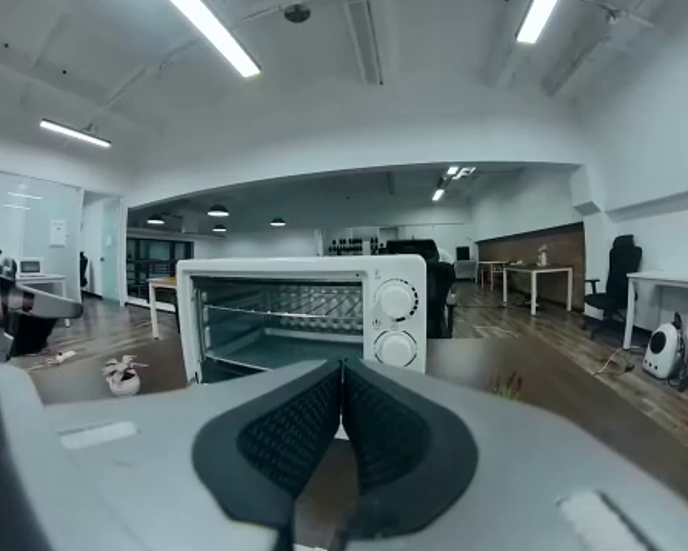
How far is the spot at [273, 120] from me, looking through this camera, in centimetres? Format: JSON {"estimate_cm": 260.0}
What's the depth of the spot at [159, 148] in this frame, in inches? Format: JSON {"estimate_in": 122.1}
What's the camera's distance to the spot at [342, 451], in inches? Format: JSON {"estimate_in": 11.7}
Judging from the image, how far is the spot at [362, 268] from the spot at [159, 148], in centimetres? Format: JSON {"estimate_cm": 488.2}
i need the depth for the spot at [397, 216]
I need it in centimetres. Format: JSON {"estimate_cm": 406.5}
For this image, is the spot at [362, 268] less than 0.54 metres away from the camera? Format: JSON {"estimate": true}
